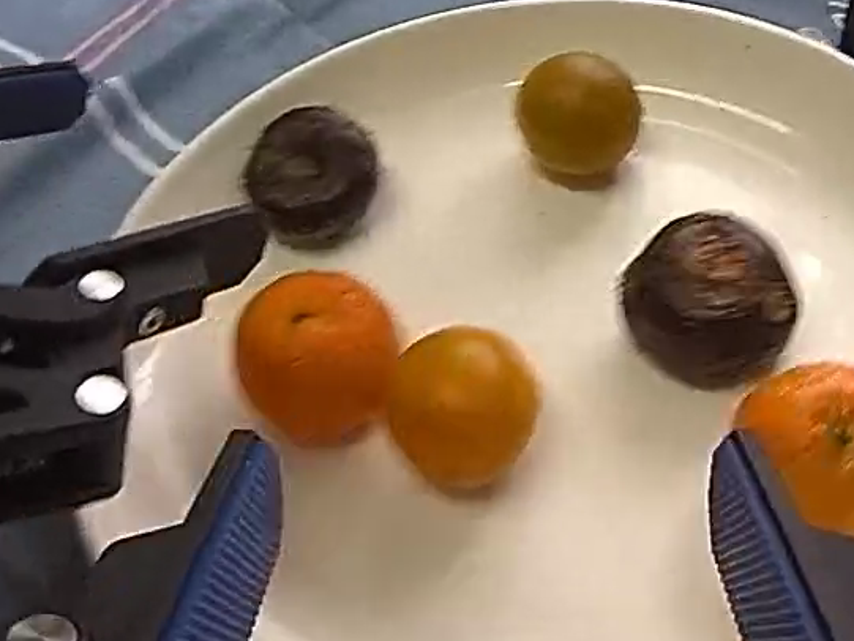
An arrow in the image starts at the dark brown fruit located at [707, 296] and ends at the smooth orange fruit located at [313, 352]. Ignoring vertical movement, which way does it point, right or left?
left

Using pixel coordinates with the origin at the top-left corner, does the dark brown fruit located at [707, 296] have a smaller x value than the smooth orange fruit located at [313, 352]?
no

